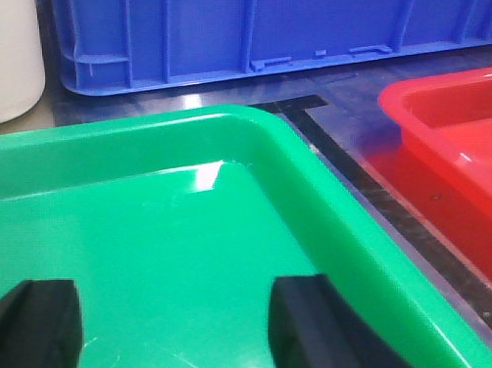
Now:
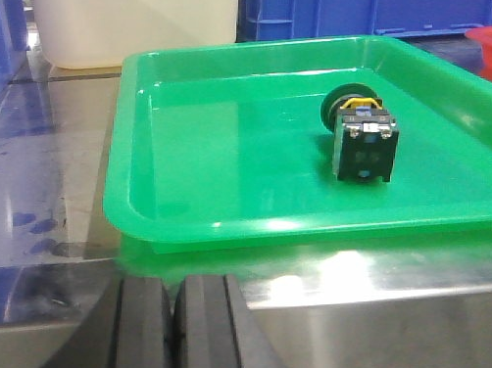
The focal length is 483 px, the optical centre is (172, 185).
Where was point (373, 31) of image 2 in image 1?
[249, 65]
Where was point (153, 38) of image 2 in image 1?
out of view
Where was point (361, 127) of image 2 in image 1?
out of view
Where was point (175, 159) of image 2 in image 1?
out of view
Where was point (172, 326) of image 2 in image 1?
on the gripper
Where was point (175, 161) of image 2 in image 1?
out of view
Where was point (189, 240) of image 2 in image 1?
out of view
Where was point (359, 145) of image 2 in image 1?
out of view
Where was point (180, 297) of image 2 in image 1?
on the gripper
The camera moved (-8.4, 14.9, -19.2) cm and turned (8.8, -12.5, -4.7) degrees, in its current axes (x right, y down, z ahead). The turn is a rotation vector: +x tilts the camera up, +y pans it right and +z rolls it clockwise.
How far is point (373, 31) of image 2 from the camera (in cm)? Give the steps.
Match in image 1: (249, 65)
Lens distortion: small
Corrected for the turn = (249, 65) rotated by (-8.8, 12.5, 4.7) degrees = (366, 148)
Parallax in y = 148 − 31 = 117 px
Pixels from centre = 148 − 185 = -37 px
Depth = (focal length × move down − pixels from centre × move ahead) / parallax = (483 × 14.9 − (-37) × (-19.2)) / 117 = (7196.7 − 710.4) / 117 = 6486.3 / 117 = 55.4 cm
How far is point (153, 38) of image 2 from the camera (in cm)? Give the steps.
Match in image 1: out of view, so can't triangulate
Depth ≈ 52.1 cm
